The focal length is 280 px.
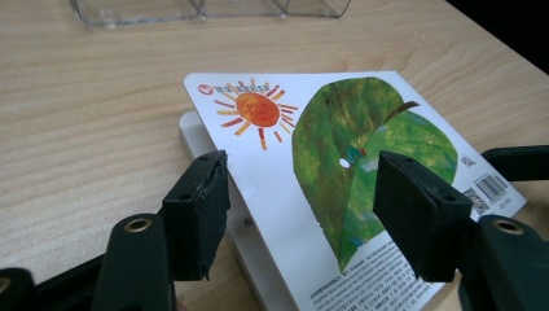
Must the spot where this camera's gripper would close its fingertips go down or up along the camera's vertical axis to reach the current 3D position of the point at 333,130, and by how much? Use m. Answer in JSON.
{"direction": "up", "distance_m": 0.021}

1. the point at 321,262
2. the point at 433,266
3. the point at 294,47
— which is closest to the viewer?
the point at 433,266

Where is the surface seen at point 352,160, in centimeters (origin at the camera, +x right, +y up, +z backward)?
(3.7, -0.2, -13.2)

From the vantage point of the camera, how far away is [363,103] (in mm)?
176

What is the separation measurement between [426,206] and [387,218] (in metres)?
0.020

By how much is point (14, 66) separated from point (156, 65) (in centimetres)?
6.9

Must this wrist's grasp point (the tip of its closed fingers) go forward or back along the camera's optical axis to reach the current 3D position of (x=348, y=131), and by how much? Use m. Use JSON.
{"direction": "forward", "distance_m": 0.037}

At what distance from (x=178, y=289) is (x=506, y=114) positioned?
33.2 cm

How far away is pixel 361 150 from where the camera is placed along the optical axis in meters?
0.140

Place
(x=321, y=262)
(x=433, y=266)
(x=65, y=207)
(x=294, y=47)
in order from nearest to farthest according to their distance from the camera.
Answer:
1. (x=433, y=266)
2. (x=321, y=262)
3. (x=65, y=207)
4. (x=294, y=47)

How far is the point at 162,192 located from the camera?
0.130 m

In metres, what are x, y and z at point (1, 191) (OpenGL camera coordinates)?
(-0.109, -0.014, -0.111)

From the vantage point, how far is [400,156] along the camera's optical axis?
91 millimetres

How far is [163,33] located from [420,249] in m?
0.204

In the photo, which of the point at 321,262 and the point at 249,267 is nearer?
the point at 321,262

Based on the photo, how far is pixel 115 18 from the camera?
19.0cm

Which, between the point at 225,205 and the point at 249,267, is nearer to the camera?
the point at 225,205

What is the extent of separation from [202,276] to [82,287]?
26 millimetres

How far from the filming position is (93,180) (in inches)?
4.90

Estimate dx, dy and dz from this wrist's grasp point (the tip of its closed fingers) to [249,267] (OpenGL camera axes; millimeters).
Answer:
(-20, -39, -3)

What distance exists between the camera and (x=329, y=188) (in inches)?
4.41

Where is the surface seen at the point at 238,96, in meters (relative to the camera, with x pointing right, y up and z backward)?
(-0.018, 0.030, -0.141)

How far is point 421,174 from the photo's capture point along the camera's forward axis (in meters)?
0.079

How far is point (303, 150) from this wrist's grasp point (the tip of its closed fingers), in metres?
0.016

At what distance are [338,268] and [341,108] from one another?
3.97 inches

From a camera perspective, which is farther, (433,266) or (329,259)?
(329,259)

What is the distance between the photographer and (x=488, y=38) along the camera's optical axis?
405mm
